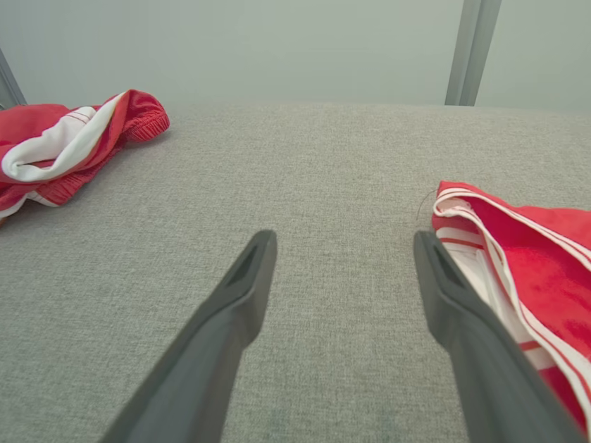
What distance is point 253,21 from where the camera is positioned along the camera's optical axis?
0.63m

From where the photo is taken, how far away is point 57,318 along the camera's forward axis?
0.622 ft

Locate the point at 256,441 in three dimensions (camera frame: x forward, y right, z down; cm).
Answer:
(14.0, -1.6, 9.0)

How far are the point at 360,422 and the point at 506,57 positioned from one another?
73.7 cm

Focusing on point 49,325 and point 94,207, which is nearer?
point 49,325

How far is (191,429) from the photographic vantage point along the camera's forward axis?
6.2cm

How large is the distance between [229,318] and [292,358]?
0.307 ft

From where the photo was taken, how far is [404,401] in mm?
144

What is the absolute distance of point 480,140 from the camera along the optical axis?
0.30 meters

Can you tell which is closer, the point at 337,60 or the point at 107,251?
the point at 107,251

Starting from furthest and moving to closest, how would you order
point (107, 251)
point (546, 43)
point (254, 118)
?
point (546, 43), point (254, 118), point (107, 251)

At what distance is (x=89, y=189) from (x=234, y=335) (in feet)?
0.81

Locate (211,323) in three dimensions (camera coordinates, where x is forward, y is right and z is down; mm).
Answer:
(77, -18, 22)

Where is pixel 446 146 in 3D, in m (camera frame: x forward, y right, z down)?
(0.291, 0.134, -0.066)

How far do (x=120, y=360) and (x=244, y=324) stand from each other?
0.12 metres

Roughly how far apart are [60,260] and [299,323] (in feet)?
0.50

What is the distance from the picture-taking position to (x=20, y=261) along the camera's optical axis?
0.735 ft

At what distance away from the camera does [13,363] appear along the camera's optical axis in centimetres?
17.3

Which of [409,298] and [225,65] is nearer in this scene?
[409,298]

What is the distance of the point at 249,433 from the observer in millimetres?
143

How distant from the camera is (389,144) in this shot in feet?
0.99

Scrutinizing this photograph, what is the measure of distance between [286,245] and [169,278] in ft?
0.23

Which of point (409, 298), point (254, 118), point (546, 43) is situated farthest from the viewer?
point (546, 43)
